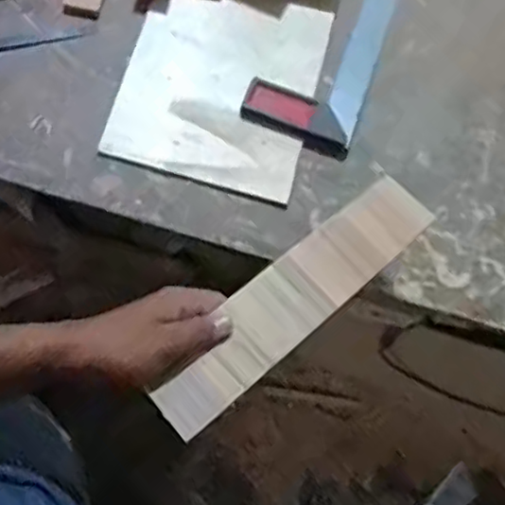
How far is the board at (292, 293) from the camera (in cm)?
54.2
